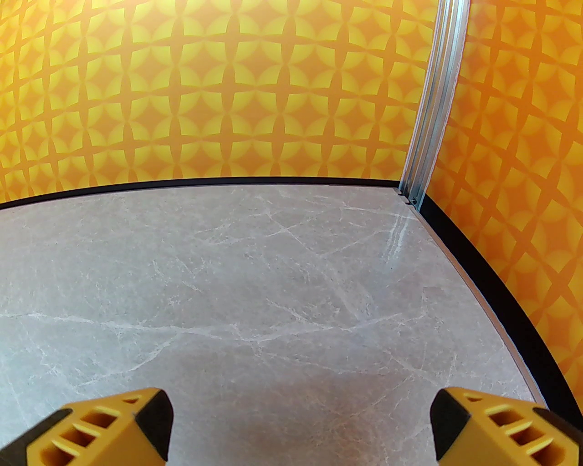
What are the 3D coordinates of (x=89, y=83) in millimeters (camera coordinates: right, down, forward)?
(-296, -238, 301)

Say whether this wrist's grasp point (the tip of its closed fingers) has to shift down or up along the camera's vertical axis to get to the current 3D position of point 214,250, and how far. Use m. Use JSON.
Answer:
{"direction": "up", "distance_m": 0.049}

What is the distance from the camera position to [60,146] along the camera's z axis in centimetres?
34.2

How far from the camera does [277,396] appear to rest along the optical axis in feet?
0.63

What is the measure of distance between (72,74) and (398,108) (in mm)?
506

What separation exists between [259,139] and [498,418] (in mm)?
431

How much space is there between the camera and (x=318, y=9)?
1.013ft

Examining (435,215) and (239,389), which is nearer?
(239,389)

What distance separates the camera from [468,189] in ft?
1.26

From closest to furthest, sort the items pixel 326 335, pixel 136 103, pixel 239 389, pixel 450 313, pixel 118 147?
pixel 239 389, pixel 326 335, pixel 450 313, pixel 136 103, pixel 118 147

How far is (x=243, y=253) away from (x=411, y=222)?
0.23 metres

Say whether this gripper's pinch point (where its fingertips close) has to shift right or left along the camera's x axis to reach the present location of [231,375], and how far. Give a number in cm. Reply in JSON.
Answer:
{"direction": "left", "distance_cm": 4.8}

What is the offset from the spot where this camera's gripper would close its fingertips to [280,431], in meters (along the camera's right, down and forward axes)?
(-0.012, 0.068, 0.080)

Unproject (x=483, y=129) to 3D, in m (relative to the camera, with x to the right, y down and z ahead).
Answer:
(0.259, -0.168, 0.337)

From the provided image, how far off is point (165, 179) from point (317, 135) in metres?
0.24

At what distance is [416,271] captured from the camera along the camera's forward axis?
0.31 meters

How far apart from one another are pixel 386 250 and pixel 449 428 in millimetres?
271

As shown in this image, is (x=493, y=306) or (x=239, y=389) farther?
(x=493, y=306)

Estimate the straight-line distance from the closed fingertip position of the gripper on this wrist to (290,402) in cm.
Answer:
11.2

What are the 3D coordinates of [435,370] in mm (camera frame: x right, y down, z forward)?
(112, 97, 212)

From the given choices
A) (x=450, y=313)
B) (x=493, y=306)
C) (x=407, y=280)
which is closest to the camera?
(x=450, y=313)

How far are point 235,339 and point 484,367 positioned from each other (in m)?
0.22

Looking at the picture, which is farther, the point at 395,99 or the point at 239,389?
the point at 395,99

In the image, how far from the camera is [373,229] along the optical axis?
0.36 meters

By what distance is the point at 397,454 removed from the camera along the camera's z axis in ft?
0.52

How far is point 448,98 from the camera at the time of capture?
0.39m

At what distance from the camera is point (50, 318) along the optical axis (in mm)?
204
